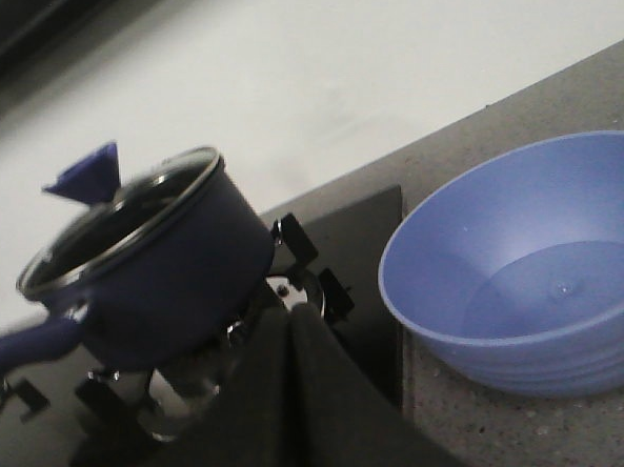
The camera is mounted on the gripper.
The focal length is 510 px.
If the robot turns its camera a little to the left, does the long blue handle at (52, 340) move toward the middle of the view?
yes
On which side should I place a label so it stays clear of the long blue handle, right or left?
right
